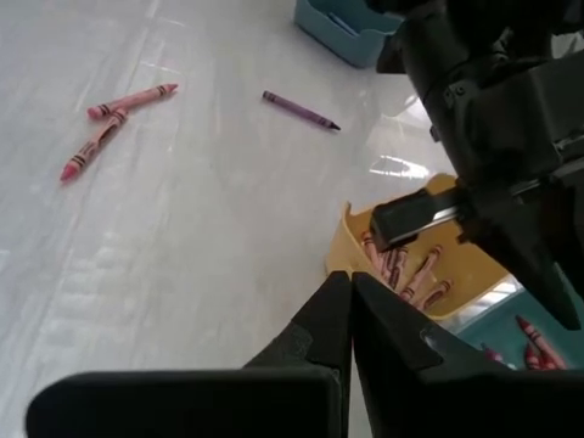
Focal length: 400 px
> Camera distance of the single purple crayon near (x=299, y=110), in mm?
456 millimetres.
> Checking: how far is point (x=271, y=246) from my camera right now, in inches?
12.3 inches.
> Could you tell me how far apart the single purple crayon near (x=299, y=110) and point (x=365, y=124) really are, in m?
0.100 metres.
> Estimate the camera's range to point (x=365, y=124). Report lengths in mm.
506 millimetres.
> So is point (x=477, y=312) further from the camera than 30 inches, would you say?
No.
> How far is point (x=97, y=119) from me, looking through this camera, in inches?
12.9 inches.
